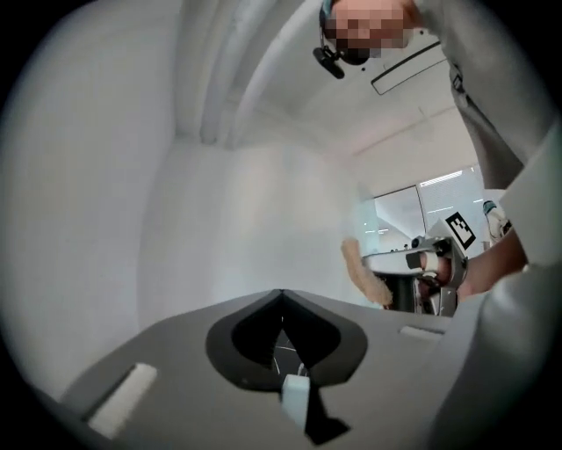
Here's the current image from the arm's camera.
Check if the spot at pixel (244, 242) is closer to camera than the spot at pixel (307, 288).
Yes.
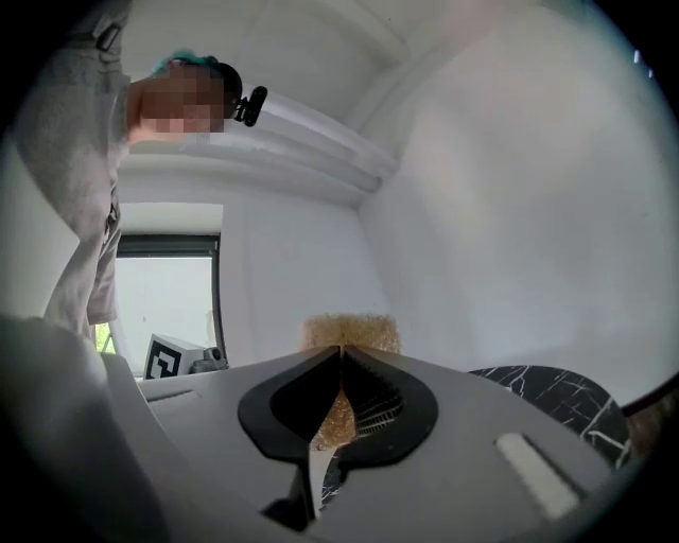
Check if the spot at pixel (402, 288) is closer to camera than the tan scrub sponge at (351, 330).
No.
